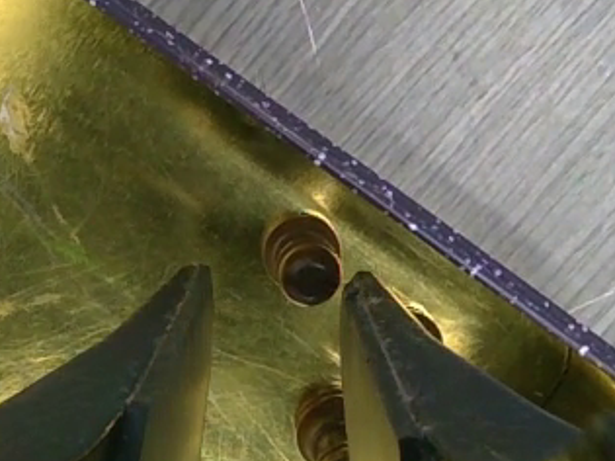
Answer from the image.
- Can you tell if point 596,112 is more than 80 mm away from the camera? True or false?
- True.
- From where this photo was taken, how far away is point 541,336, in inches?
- Around 7.4 in.
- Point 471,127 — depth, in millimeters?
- Around 181 mm.
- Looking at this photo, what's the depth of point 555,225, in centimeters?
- Around 18.7 cm.
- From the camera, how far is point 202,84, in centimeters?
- Around 17.1 cm.
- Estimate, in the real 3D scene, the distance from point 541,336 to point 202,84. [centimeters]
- Around 9.2 cm.
